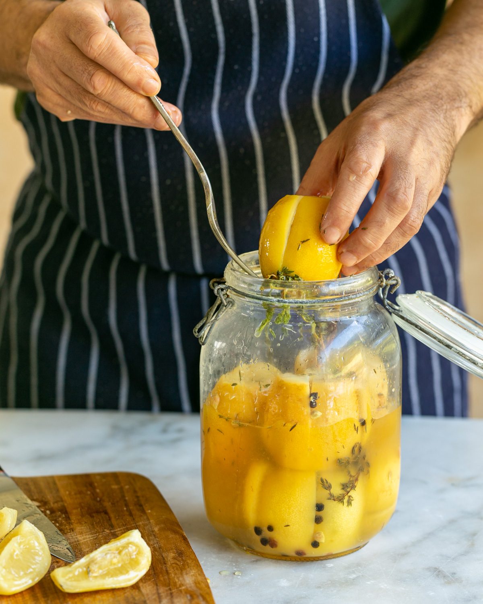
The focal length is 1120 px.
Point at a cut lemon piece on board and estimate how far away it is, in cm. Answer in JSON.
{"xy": [107, 566], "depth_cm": 71.8}
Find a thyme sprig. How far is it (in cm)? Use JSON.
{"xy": [353, 474], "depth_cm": 74.2}
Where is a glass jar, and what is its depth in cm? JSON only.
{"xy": [299, 414], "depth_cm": 72.5}
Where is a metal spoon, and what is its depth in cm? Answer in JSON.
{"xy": [201, 176], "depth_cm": 75.8}
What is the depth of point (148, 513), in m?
0.812
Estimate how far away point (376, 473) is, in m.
0.760
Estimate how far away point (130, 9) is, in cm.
78.0
